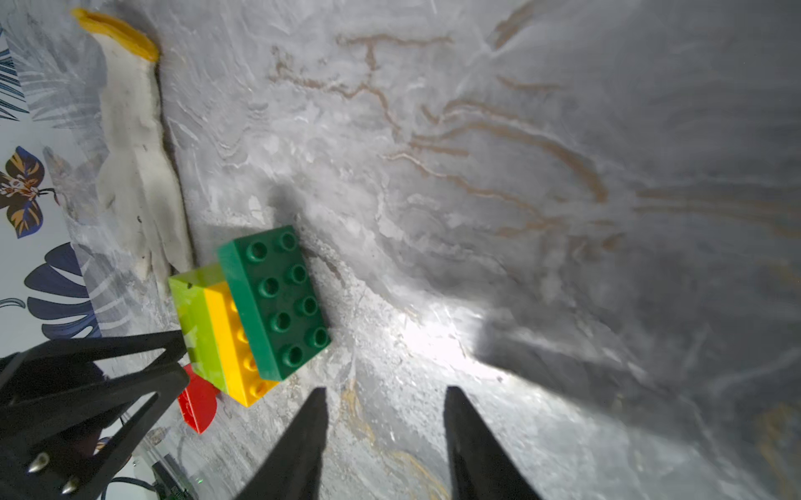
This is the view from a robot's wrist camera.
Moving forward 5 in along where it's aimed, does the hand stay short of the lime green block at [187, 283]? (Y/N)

N

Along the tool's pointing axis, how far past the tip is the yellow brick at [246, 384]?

approx. 3.5 cm

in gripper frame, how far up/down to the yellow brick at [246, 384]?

down 3.6 cm

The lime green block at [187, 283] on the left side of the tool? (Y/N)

Y

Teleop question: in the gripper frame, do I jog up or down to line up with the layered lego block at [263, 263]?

up

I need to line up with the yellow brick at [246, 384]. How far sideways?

left 7.4 cm

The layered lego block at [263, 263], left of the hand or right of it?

left

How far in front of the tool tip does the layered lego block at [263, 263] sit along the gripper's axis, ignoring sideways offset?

approx. 4.6 cm

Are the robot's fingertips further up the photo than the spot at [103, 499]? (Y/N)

Y

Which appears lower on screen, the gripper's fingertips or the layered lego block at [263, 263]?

the gripper's fingertips

